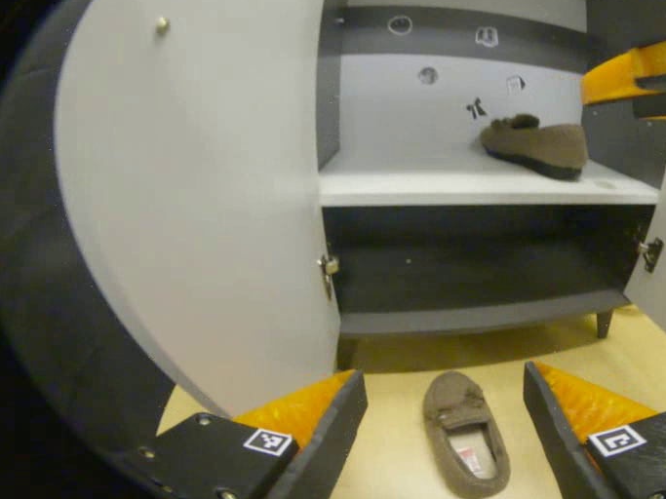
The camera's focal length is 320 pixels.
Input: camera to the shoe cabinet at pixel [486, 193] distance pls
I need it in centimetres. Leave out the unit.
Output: 30.3
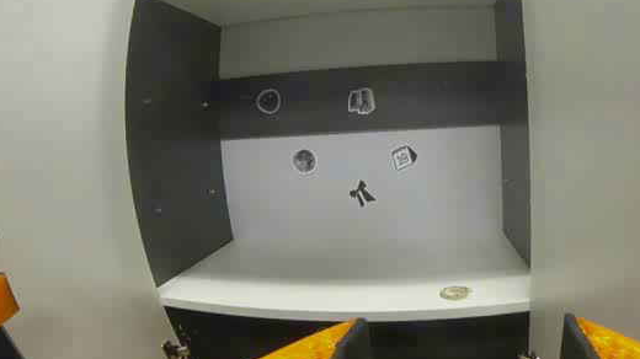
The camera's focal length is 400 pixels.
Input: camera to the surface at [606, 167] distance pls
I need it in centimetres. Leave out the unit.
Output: 18.0
